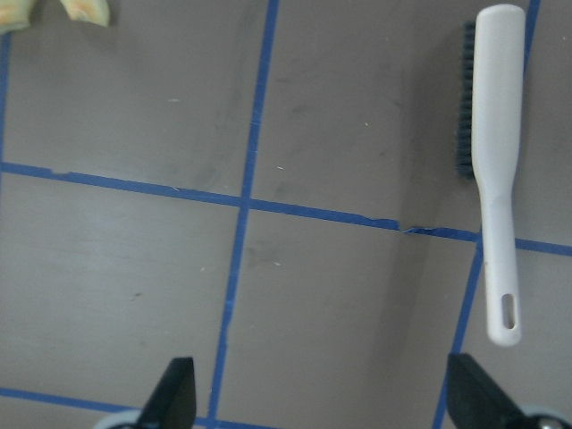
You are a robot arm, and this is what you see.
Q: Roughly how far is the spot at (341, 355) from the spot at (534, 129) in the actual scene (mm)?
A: Roughly 291 mm
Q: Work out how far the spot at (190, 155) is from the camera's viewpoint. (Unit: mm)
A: Roughly 399 mm
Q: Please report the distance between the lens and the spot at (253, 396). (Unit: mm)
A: Roughly 438 mm
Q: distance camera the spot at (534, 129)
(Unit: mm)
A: Roughly 394 mm
